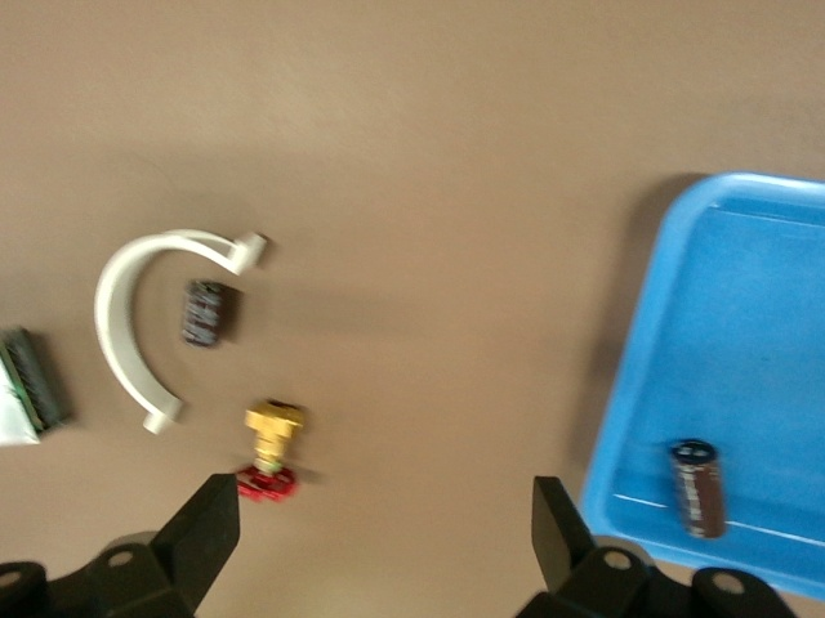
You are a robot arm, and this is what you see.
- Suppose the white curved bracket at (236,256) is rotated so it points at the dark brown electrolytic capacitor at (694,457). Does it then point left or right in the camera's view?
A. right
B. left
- A
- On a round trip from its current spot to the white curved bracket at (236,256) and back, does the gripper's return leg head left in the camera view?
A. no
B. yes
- A
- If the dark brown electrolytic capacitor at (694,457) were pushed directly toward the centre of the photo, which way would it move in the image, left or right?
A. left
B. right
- A
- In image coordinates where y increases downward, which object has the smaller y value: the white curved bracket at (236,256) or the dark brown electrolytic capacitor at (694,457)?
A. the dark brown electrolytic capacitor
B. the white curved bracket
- B
